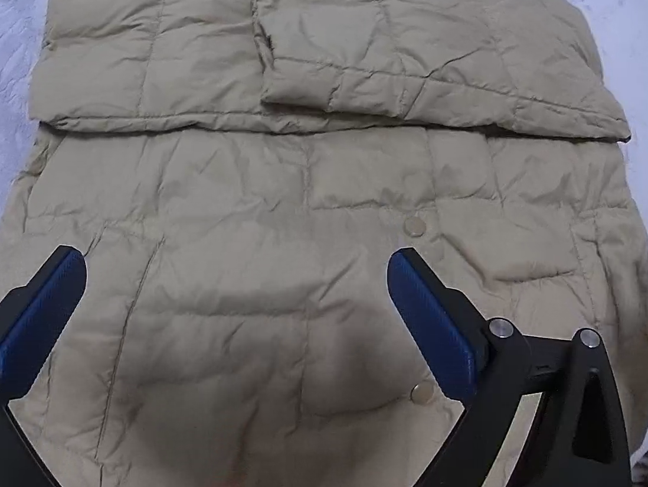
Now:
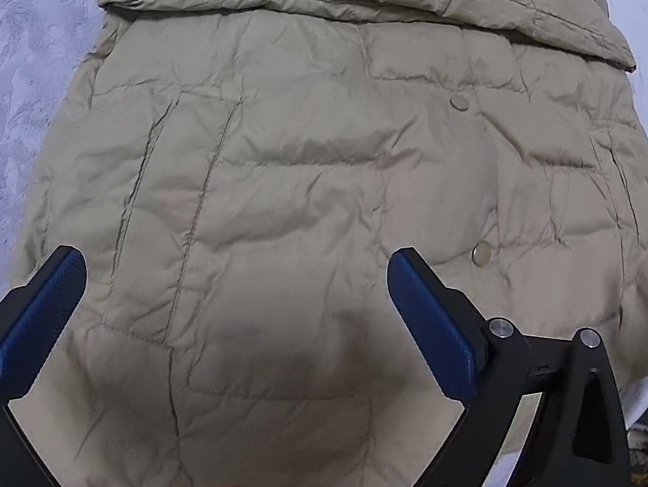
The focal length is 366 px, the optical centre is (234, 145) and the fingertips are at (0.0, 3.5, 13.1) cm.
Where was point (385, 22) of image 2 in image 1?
[335, 131]
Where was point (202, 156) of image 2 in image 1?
[120, 303]
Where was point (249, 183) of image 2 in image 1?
[165, 333]
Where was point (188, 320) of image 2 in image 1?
[115, 443]
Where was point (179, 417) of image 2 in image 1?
out of view
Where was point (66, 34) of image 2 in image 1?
[6, 141]
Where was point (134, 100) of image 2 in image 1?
[60, 233]
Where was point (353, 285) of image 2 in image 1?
[271, 432]
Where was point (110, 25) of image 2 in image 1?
[40, 142]
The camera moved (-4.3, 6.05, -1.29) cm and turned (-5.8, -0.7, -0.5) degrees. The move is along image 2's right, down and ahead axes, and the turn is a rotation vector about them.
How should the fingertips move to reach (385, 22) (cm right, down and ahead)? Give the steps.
Same point in image 1: (335, 131)
Lens distortion: too large to triangulate
Estimated depth ≈ 24.4 cm
Right of the camera ≈ 11.1 cm
Down from the camera ≈ -9.1 cm
Offset = (right, down, depth) − fingertips = (11.1, -9.1, 24.4) − (0.0, 3.5, 13.1) = (11.1, -12.6, 11.3) cm
Would closing now pinch that exact spot? no
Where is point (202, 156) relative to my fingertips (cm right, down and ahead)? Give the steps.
Same point in image 1: (120, 303)
Lens distortion: too large to triangulate
Estimated depth ≈ 20.2 cm
Right of the camera = (x − centre x) × depth / focal length = (202 − 234) × 20.2 / 366 = -1.8 cm
Down from the camera = (y − centre y) × depth / focal length = (156 − 145) × 20.2 / 366 = 0.6 cm
Offset = (right, down, depth) − fingertips = (-1.8, 0.6, 20.2) − (0.0, 3.5, 13.1) = (-1.8, -2.9, 7.1) cm
Would closing now pinch that exact spot? no
